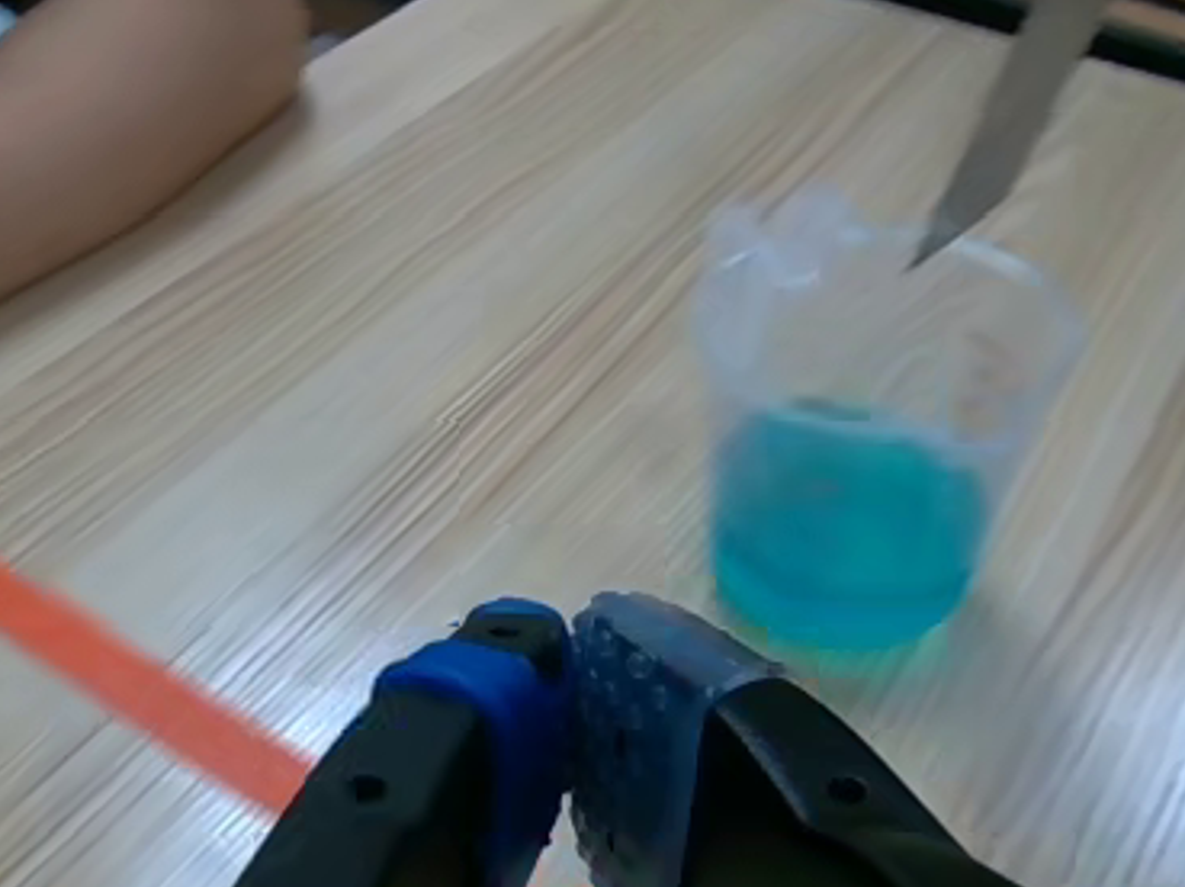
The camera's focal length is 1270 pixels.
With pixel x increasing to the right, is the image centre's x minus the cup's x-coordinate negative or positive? negative
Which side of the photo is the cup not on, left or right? left
